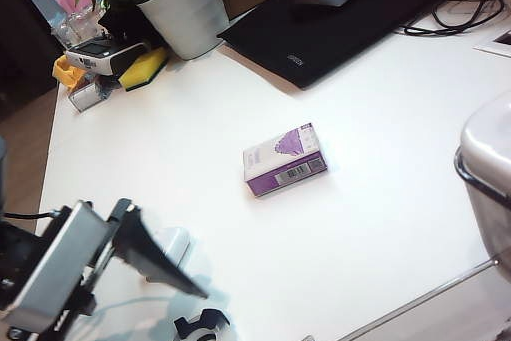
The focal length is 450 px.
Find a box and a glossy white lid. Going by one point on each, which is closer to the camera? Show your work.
Box: pixel (287, 158), depth: about 41.5 cm
Glossy white lid: pixel (485, 138), depth: about 13.6 cm
Comparison: 13.6 < 41.5
Closer: glossy white lid
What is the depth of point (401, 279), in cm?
30.2
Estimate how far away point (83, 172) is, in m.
0.72
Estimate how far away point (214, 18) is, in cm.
85.3
